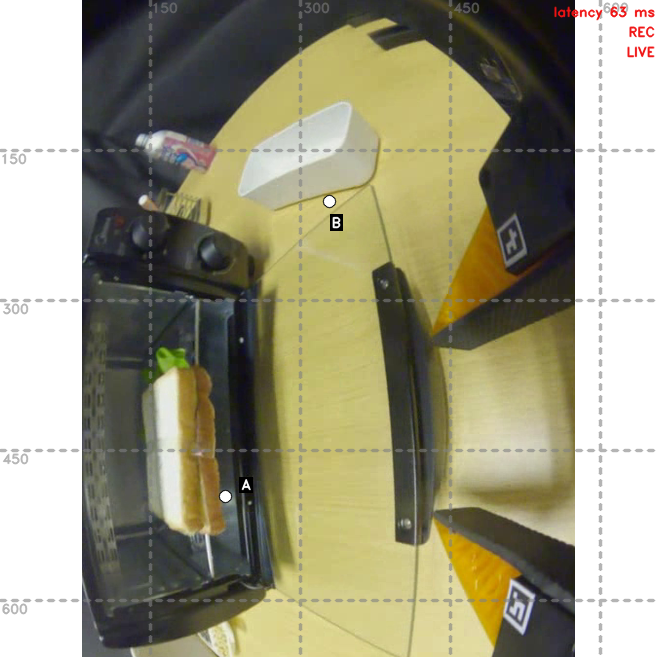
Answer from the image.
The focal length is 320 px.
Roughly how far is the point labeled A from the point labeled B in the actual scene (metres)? Straight line: 0.282 m.
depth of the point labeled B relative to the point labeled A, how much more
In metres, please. Around 0.037 m, I think.
